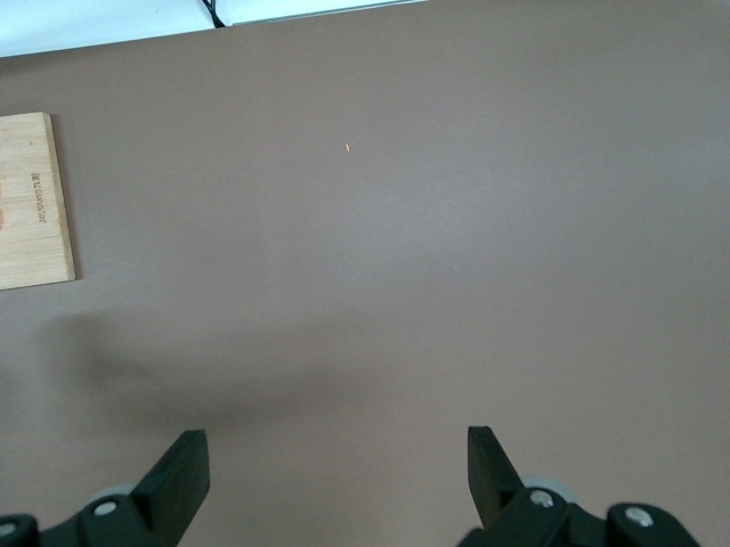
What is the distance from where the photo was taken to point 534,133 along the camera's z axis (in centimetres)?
62.8

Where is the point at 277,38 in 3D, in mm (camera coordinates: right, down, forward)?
(-128, -338, 623)

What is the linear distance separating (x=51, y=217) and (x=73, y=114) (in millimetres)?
151

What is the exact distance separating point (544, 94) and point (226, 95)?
1.489 ft

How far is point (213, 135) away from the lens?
24.67 inches

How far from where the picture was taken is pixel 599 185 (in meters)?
0.63

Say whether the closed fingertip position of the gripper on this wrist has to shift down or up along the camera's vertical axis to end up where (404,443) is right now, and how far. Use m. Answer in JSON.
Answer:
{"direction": "down", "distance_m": 0.185}

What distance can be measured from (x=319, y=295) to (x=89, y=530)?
1.764 ft

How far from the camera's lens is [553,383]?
63.7 cm

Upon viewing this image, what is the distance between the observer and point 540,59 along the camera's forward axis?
0.62 meters

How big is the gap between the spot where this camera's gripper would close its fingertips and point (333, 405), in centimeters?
49.2

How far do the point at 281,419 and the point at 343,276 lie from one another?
227 mm

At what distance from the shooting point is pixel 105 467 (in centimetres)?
63.9

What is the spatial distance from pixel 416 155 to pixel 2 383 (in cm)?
68.4

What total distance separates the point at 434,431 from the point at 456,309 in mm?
180

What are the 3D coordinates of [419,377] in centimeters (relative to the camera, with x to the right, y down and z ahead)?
(7.4, 14.8, 63.6)

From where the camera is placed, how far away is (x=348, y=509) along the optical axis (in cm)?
64.1

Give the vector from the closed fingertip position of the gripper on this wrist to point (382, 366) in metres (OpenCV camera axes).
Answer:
(0.032, 0.071, 0.472)

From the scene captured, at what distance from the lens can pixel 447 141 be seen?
0.63 m

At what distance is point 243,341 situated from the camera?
635mm

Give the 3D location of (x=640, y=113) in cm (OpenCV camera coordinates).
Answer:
(39.1, -23.3, 62.7)

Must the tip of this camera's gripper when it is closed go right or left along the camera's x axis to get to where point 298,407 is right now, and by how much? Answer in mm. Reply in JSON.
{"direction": "left", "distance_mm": 90}
